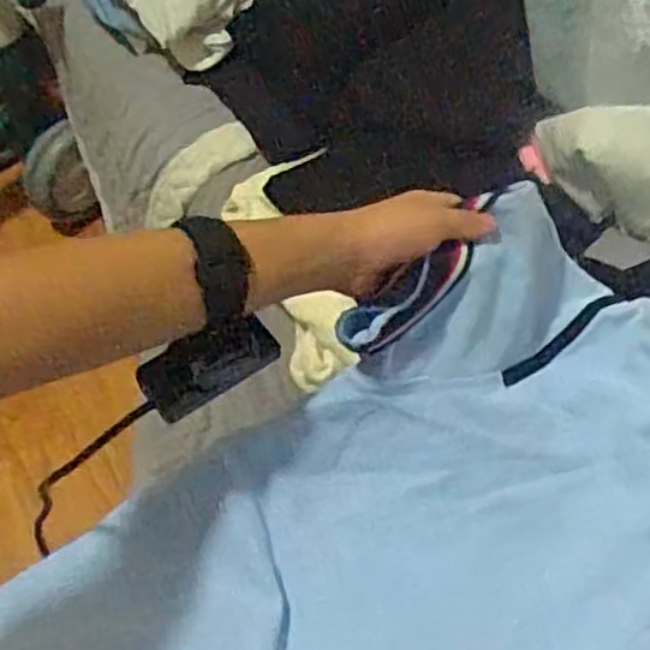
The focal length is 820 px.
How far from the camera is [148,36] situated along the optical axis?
0.80 metres

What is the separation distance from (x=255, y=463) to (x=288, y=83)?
0.42 m

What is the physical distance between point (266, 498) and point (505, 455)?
0.15 metres

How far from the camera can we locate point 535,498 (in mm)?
504

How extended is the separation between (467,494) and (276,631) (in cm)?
13.7

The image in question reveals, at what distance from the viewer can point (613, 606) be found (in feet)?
1.56

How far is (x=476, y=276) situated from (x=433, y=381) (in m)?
0.07

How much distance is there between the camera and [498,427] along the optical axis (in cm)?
49.9

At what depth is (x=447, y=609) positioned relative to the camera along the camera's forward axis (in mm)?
488

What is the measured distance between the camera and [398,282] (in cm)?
46.7

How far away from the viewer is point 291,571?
0.50 metres

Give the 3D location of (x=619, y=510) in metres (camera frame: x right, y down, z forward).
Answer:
(0.181, 0.112, 0.492)

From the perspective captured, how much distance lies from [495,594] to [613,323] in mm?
190

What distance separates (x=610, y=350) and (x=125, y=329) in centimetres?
31.4

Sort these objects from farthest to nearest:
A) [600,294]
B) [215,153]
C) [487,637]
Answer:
[215,153] → [600,294] → [487,637]

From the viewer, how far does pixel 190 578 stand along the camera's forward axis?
490mm

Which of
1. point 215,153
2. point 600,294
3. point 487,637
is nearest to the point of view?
point 487,637

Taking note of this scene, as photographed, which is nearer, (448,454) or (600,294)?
(448,454)

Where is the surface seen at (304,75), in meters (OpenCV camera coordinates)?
(-0.018, -0.241, 0.770)

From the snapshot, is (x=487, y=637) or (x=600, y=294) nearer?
(x=487, y=637)

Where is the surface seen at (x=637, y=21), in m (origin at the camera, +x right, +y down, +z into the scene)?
(0.239, -0.233, 0.590)

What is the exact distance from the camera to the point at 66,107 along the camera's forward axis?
43.51 inches
